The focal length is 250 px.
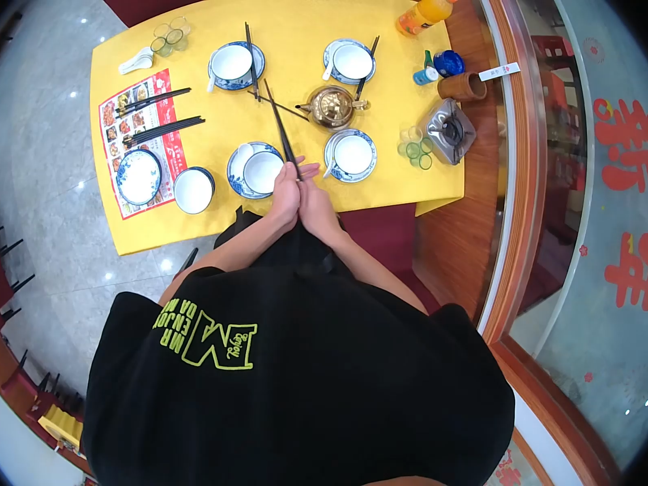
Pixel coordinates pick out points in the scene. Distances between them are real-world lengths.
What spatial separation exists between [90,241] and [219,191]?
5.160 feet

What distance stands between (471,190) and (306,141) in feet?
2.11

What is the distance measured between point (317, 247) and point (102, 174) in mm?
753

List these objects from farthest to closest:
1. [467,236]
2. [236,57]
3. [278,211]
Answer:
[467,236] > [236,57] > [278,211]

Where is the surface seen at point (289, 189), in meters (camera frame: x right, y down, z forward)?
(-0.063, -0.099, 0.454)

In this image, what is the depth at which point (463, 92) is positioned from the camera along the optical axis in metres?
0.58

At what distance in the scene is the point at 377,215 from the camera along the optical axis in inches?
47.91

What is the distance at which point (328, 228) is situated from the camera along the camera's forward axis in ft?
1.55

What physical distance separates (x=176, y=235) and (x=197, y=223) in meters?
0.09

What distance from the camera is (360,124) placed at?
2.252ft

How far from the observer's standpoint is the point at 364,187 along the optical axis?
0.76 m

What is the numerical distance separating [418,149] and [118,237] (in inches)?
41.04

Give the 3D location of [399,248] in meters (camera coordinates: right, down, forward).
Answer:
(0.385, 0.024, 1.223)

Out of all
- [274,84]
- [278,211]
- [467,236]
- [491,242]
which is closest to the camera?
[278,211]

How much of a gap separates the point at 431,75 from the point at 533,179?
1.455ft

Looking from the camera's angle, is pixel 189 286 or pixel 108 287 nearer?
pixel 189 286

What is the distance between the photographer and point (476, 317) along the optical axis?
33.35 inches

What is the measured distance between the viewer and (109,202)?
582mm

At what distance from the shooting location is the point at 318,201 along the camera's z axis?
48.6 cm

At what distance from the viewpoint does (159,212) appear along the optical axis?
65.0cm

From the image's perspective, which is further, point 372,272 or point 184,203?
point 184,203

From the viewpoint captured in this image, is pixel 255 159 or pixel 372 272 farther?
pixel 255 159

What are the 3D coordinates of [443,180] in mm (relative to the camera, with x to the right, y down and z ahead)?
(433, -225, 806)
